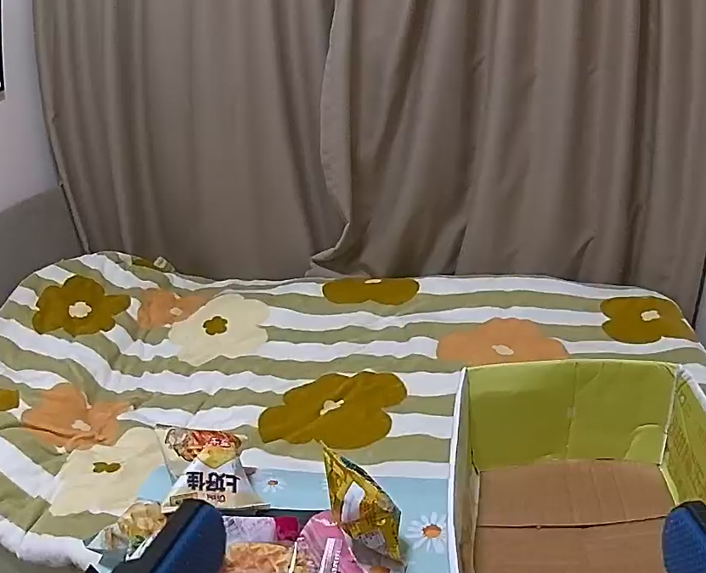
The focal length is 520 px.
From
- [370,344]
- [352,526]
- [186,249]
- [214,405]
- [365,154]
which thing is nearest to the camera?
[352,526]

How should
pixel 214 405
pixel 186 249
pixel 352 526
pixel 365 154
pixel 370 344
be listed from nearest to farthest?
1. pixel 352 526
2. pixel 214 405
3. pixel 370 344
4. pixel 365 154
5. pixel 186 249

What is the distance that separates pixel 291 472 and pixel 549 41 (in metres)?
1.266

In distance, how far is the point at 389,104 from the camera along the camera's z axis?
55.60 inches

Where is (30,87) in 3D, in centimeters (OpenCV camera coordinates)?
(-116.7, -73.3, 150.6)

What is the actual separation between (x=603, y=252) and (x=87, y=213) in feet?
5.752

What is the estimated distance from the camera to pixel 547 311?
4.020 ft

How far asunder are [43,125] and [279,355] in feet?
4.251

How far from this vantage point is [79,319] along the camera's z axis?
4.270 feet

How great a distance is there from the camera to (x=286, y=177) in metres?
1.562

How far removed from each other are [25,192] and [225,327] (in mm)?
936

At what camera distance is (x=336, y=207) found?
150.8 centimetres

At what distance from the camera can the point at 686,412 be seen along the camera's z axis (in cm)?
44.9

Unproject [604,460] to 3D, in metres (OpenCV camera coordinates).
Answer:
(0.284, 0.196, 0.522)

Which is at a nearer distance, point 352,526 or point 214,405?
point 352,526

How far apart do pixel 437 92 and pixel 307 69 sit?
0.378 m

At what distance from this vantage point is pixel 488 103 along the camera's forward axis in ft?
4.516

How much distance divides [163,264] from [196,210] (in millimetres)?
222

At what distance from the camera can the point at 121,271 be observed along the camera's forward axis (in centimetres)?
156.5

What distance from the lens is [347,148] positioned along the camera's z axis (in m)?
1.415

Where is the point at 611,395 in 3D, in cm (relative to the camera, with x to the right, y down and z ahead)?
(28.1, 11.5, 51.3)

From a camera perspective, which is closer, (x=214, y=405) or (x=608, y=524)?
(x=608, y=524)

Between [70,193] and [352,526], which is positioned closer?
[352,526]
